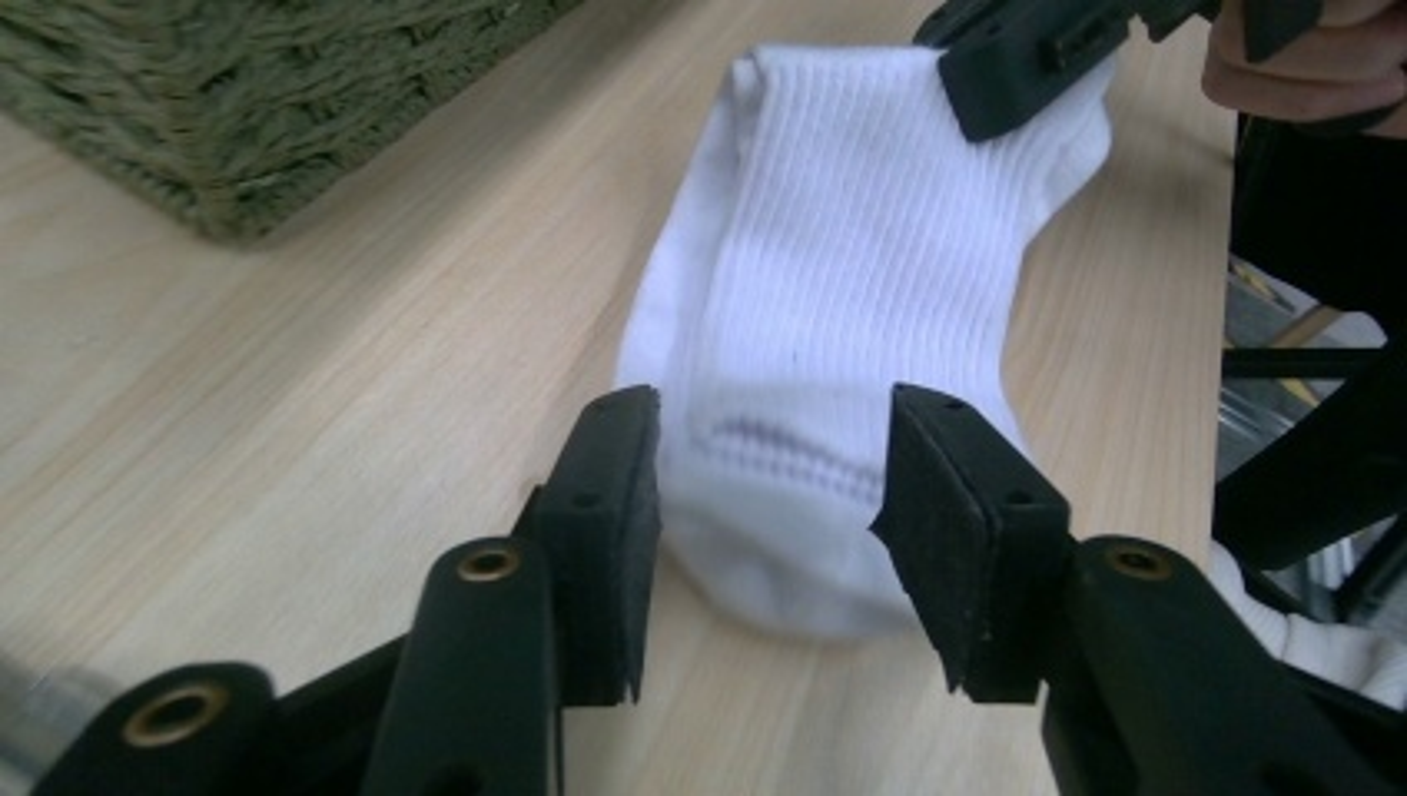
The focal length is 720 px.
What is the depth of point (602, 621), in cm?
7.3
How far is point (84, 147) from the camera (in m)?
0.138
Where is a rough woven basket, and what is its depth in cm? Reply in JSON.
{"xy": [227, 101], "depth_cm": 12.2}
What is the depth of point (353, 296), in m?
0.149
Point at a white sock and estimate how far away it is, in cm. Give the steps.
Pixel: (827, 290)
Opposite edges: (753, 623), (923, 50)
Size in pixels = √((923 - 753)² + (623 - 50)²) = 598 px
Actual size ≈ 12.3 cm
Depth = focal length × actual size / size in pixels = 720 × 12.3 / 598 = 14.8 cm
